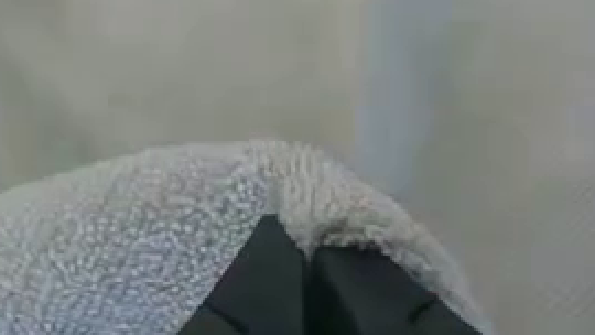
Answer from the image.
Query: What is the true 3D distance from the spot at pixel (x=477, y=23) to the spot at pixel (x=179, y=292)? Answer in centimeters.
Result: About 11.3 cm apart.
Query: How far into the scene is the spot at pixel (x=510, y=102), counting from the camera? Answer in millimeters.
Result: It's about 186 mm away.
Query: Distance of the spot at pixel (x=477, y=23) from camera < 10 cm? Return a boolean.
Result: false
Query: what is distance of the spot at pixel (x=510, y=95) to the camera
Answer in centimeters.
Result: I'd say 18.6 cm.
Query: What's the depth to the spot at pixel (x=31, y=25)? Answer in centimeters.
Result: Maybe 26.0 cm.
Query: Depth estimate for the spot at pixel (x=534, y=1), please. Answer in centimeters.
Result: Roughly 18.8 cm from the viewpoint.
